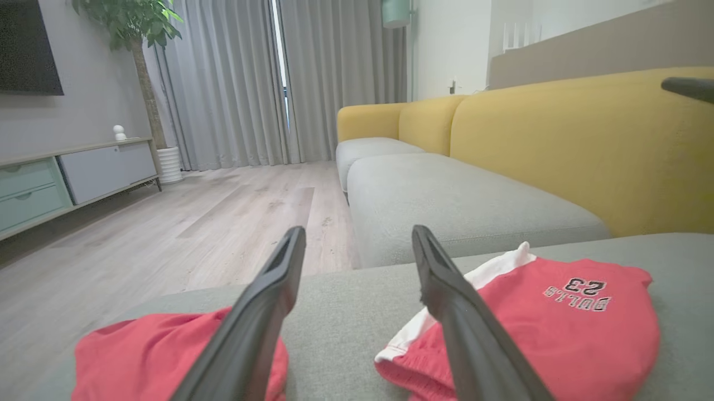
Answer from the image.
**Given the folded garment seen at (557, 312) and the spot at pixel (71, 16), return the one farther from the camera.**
spot at pixel (71, 16)

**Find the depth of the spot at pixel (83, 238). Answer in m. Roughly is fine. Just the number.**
1.53

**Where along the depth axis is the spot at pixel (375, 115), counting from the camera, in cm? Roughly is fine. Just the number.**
264

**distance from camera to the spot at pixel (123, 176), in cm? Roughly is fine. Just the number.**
202

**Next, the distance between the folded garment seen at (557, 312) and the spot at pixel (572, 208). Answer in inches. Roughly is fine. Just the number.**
22

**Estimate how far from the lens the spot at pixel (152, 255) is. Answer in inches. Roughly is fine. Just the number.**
51

